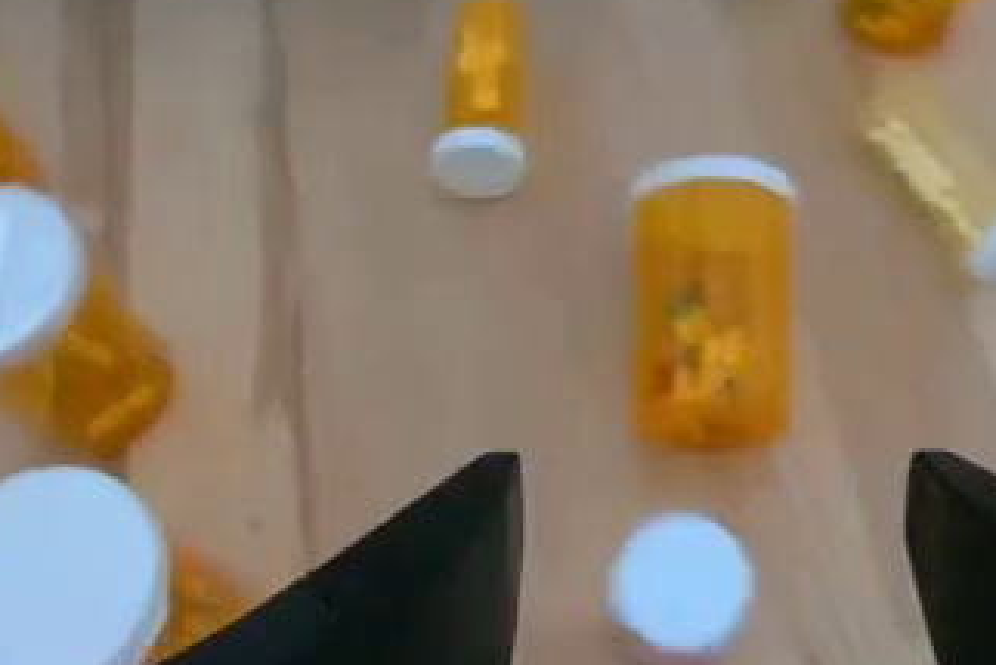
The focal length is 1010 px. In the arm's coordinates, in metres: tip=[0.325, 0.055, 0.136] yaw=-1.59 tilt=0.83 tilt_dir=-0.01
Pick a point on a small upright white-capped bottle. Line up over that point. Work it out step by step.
Small upright white-capped bottle: at (682, 589)
Where the gripper would land: (681, 629)
Error right in the image: about 0.000 m
Error up in the image: about 0.008 m
Image right, in the arm's axes = (cos(yaw), sin(yaw)) = (cos(-1.59), sin(-1.59)) = (-0.019, -1.000)
Image up, in the arm's axes = (-sin(yaw), cos(yaw)) = (1.000, -0.019)
Move = error right * image right + error up * image up = 0.000 * (-0.019, -1.000) + 0.008 * (1.000, -0.019) = (0.008, 0.000) m
Target = tip + move = (0.325, 0.055) + (0.008, 0.000) = (0.333, 0.055) m
Distance to move = sqrt(0.008^2 + 0.000^2) = 0.008 m
Lined up before moving (within 0.02 m)? 0.008 < 0.02, so yes
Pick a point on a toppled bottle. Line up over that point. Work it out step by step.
Toppled bottle: at (706, 298)
Where the gripper would land: (681, 629)
Error right in the image: about 0.010 m
Error up in the image: about 0.086 m
Image right, in the arm's axes = (cos(yaw), sin(yaw)) = (cos(-1.59), sin(-1.59)) = (-0.019, -1.000)
Image up, in the arm's axes = (-sin(yaw), cos(yaw)) = (1.000, -0.019)
Move = error right * image right + error up * image up = 0.010 * (-0.019, -1.000) + 0.086 * (1.000, -0.019) = (0.086, -0.012) m
Target = tip + move = (0.325, 0.055) + (0.086, -0.012) = (0.411, 0.043) m
Distance to move = sqrt(0.086^2 + (-0.012)^2) = 0.087 m
Lined up before moving (within 0.02 m)? 0.087 >= 0.02, so no
